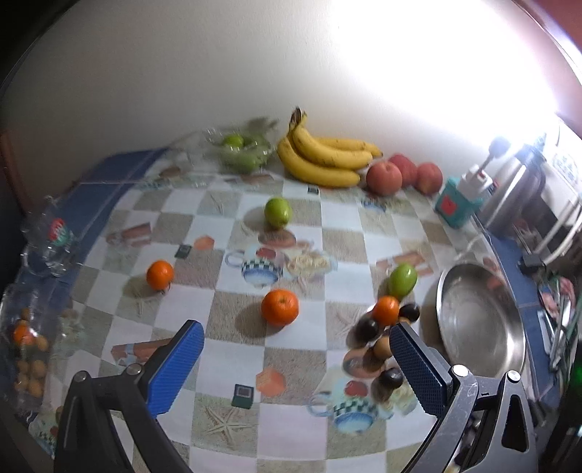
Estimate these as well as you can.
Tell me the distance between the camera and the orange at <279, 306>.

About 0.221 meters from the camera.

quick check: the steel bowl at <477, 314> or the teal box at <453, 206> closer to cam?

Should be the steel bowl.

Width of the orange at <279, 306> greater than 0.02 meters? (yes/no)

yes

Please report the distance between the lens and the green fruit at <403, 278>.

Its depth is about 0.260 meters.

